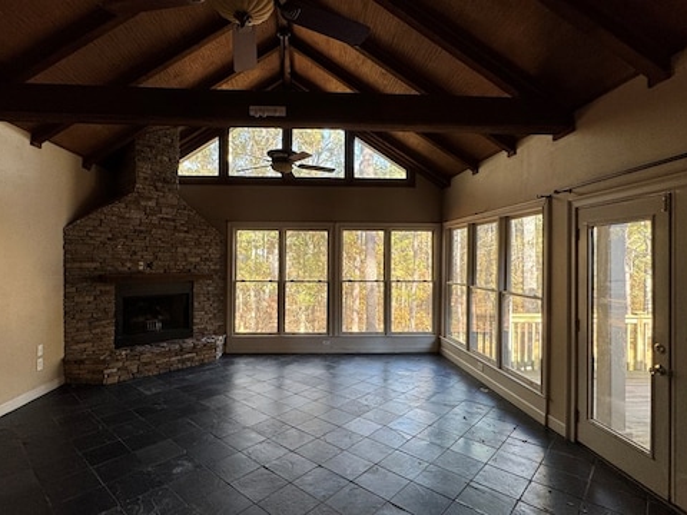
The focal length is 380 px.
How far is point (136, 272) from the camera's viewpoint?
513cm

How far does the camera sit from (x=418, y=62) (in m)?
4.18

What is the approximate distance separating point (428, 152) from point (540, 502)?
4.76 m

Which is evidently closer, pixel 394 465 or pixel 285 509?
pixel 285 509

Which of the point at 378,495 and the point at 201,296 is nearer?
the point at 378,495

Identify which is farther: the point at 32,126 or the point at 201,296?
the point at 201,296

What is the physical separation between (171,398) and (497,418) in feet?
11.8

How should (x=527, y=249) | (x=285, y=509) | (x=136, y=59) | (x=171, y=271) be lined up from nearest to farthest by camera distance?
1. (x=285, y=509)
2. (x=136, y=59)
3. (x=527, y=249)
4. (x=171, y=271)

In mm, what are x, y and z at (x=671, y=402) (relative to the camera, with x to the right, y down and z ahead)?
(2194, 976, 2715)

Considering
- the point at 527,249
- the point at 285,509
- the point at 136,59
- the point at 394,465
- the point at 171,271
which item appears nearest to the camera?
the point at 285,509

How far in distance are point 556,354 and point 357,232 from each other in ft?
12.1

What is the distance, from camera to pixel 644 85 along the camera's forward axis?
2896mm

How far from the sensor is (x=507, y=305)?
4.89 metres

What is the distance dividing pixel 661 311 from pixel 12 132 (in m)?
6.07

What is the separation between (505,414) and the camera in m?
4.18

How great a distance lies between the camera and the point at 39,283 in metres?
4.19

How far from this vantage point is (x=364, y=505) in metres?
2.49

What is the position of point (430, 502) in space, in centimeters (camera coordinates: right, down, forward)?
(57, 163, 256)

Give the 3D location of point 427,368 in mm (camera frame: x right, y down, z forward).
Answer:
(1237, 1668, 5784)

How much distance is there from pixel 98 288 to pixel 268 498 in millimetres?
3831

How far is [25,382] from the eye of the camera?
395 centimetres

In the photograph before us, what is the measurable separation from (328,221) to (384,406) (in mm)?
3378

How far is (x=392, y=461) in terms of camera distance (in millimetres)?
3054
